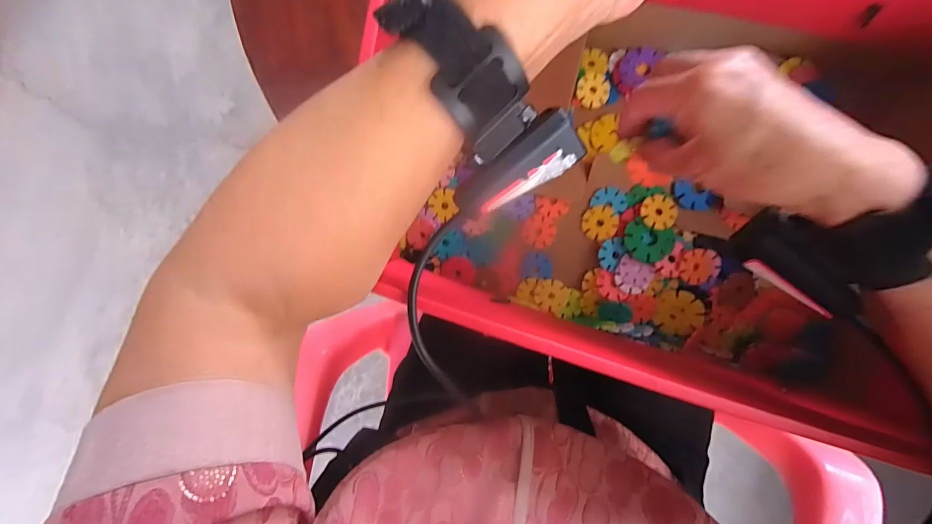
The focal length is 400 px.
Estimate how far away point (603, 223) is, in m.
0.365
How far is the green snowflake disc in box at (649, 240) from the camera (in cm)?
35.6
